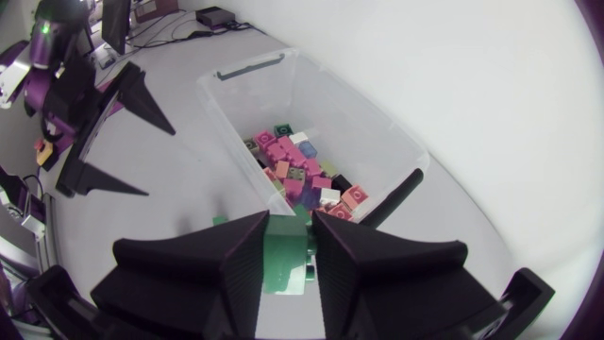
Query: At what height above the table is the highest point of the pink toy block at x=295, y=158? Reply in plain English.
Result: It reaches 1.4 inches.
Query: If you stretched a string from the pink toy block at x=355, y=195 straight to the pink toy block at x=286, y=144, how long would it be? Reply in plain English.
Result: ~6.1 inches
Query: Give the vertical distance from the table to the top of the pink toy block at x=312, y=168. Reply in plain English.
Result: It reaches 1.4 inches.
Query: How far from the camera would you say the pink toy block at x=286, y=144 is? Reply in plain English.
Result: Looks like 15.6 inches.
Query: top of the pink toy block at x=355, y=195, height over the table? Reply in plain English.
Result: Its top is 2.0 inches up.
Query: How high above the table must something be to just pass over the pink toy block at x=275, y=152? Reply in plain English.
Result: It reaches 1.4 inches.
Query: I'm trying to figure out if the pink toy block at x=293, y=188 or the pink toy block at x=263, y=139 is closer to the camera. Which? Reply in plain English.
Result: Looks like the pink toy block at x=293, y=188.
